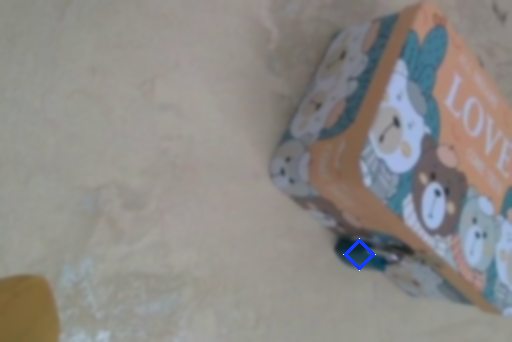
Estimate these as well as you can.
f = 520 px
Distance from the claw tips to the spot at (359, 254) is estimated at 9 in.
